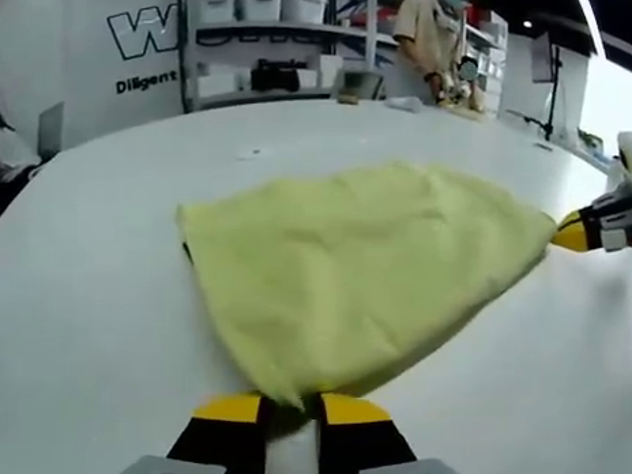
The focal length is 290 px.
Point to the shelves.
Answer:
(263, 29)

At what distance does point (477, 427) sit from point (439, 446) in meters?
0.024

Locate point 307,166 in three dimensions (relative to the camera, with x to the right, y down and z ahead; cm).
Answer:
(-1.1, -9.0, 36.5)

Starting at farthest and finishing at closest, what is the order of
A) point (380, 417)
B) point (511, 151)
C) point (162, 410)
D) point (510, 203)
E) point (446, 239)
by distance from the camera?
point (511, 151) → point (510, 203) → point (446, 239) → point (162, 410) → point (380, 417)

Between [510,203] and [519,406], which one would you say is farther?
[510,203]

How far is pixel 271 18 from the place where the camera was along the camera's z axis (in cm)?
161.9

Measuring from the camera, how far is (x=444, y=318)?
149 millimetres

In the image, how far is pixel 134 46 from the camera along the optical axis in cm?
161.9

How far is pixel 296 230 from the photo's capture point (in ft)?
0.693

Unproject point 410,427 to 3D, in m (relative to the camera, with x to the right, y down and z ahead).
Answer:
(0.045, 0.084, 0.105)

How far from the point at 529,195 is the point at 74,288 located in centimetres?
57.9

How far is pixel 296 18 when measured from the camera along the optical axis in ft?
5.616

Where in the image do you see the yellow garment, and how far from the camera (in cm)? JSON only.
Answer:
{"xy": [358, 274], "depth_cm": 17.6}

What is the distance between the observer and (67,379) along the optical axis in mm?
103

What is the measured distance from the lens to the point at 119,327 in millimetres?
141

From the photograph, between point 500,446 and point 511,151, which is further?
point 511,151

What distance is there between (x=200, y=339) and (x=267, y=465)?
78mm

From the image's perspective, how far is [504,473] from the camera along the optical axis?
7.8cm

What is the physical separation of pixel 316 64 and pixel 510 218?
94.44 inches

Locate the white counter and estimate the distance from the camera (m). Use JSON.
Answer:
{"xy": [59, 335], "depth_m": 0.126}
